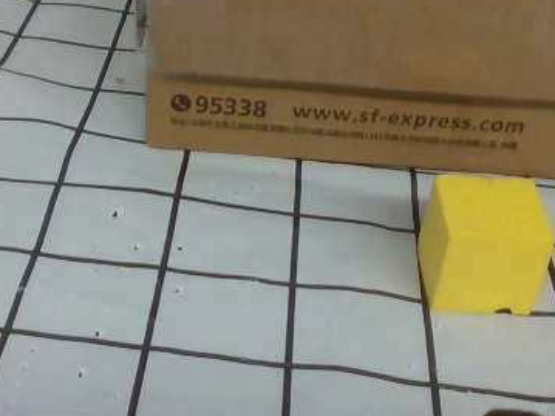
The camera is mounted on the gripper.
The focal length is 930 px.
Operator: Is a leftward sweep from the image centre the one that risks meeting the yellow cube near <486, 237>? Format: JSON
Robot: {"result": "no"}
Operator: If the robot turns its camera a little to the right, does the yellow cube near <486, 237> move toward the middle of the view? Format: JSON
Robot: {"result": "yes"}
